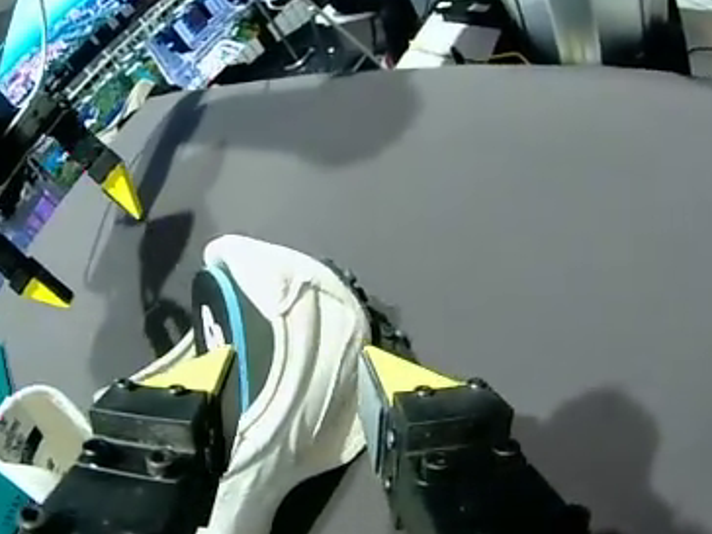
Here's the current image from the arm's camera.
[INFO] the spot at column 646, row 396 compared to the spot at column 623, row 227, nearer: The spot at column 646, row 396.
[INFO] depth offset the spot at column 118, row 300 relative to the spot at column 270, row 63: -201 centimeters.
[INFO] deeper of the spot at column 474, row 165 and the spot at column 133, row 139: The spot at column 133, row 139.
